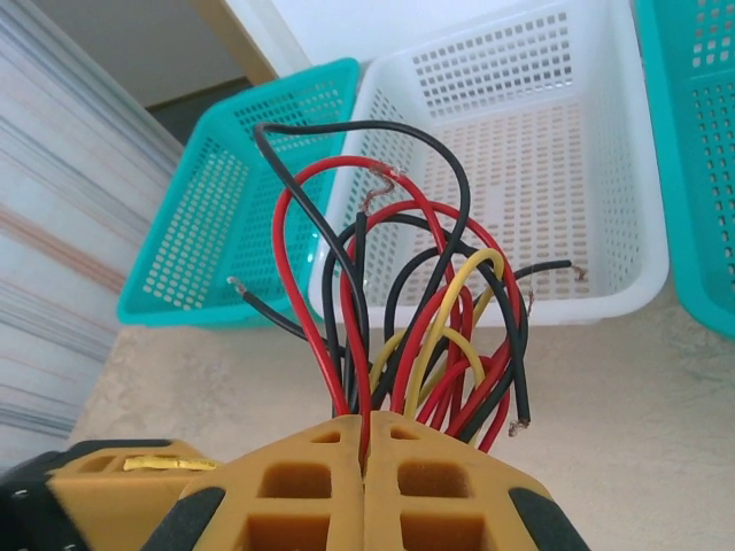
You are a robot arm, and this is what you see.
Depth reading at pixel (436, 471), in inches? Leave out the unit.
2.8
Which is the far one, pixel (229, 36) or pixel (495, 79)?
pixel (229, 36)
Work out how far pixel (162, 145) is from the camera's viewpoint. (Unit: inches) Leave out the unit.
31.1
